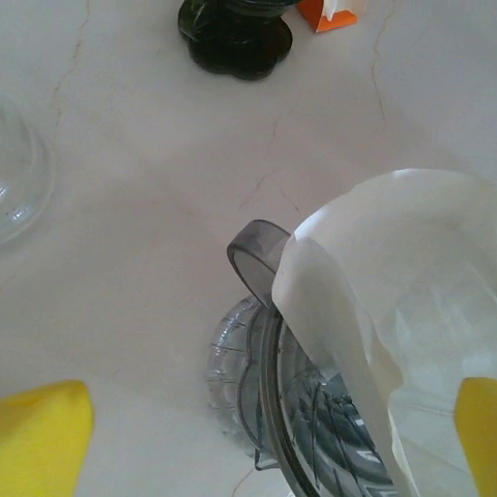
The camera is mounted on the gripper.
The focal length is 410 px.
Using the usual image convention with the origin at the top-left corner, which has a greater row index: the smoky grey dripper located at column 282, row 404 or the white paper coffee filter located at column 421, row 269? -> The smoky grey dripper
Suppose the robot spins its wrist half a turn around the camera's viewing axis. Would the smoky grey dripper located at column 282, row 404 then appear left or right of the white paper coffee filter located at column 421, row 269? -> Right
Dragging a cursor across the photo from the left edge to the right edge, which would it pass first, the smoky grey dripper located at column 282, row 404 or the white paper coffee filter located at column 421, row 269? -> The smoky grey dripper
